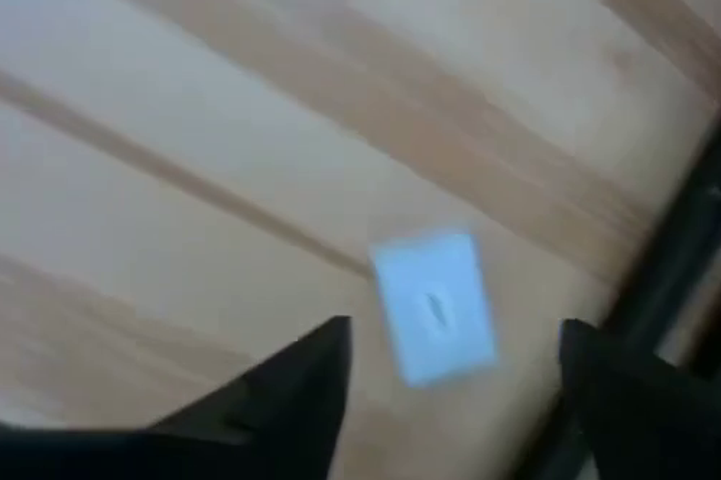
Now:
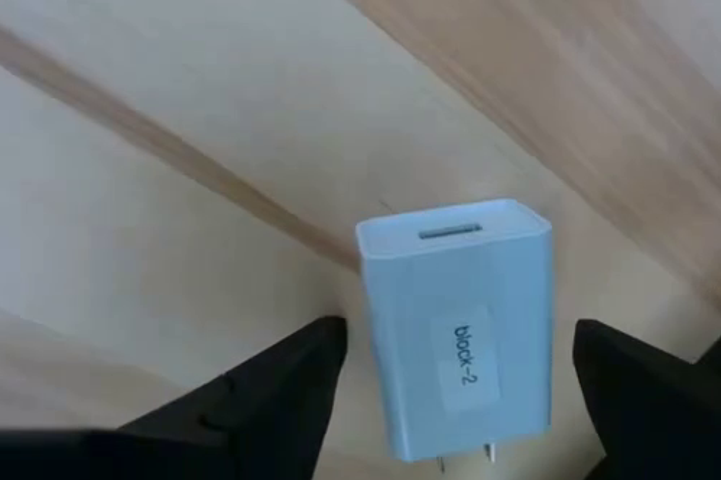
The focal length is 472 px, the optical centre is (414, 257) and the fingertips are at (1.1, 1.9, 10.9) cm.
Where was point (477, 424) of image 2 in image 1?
[457, 356]
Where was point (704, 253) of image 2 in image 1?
[585, 248]
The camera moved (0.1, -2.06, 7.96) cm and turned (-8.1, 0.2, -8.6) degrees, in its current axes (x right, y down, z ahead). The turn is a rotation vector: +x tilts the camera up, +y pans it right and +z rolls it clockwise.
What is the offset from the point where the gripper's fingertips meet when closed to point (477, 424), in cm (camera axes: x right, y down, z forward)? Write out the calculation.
Match in image 1: (457, 356)
Lens distortion: small
Without the rotation = (457, 356) rotated by (8.1, -0.2, 8.6) degrees = (444, 293)
Parallax in y = 293 − 424 = -131 px
Pixels from centre = 293 − 257 = 36 px
Depth = (focal length × move down − pixels from centre × move ahead) / parallax = (472 × (-2.06) − 36 × 7.96) / (-131) = (-972.32 − 286.56) / (-131) = -1258.88 / (-131) = 9.6 cm
Right of the camera = (x − centre x) × depth / focal length = (477 − 414) × 9.6 / 472 = 1.3 cm
Down from the camera = (y − centre y) × depth / focal length = (424 − 257) × 9.6 / 472 = 3.4 cm
Offset = (right, down, depth) − fingertips = (1.3, 3.4, 9.6) − (1.1, 1.9, 10.9) = (0.2, 1.5, -1.3) cm
Between the fingers? yes
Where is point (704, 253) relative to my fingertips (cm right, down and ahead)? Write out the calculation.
Match in image 1: (585, 248)
Lens distortion: small
Without the rotation = (585, 248) rotated by (8.1, -0.2, 8.6) degrees = (589, 207)
Parallax in x = 589 − 704 = -115 px
Pixels from centre = 589 − 414 = 175 px
Depth = (focal length × move right − pixels from centre × move ahead) / parallax = (472 × 0.1 − 175 × 7.96) / (-115) = (47.2 − 1393) / (-115) = -1345.8 / (-115) = 11.7 cm
Right of the camera = (x − centre x) × depth / focal length = (704 − 414) × 11.7 / 472 = 7.2 cm
Down from the camera = (y − centre y) × depth / focal length = (253 − 257) × 11.7 / 472 = -0.1 cm
Offset = (right, down, depth) − fingertips = (7.2, -0.1, 11.7) − (1.1, 1.9, 10.9) = (6.1, -2.0, 0.8) cm
Between the fingers? no
